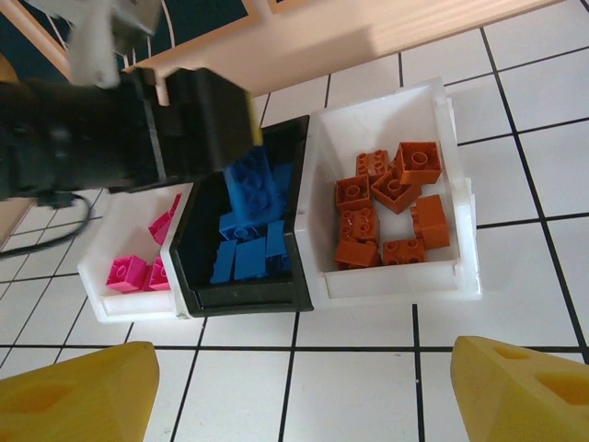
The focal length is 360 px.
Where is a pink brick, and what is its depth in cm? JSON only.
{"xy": [127, 273], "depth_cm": 36.9}
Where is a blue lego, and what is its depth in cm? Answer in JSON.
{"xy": [250, 253], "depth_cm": 33.6}
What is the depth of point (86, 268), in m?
0.358
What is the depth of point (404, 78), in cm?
45.2
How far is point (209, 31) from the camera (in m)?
0.514
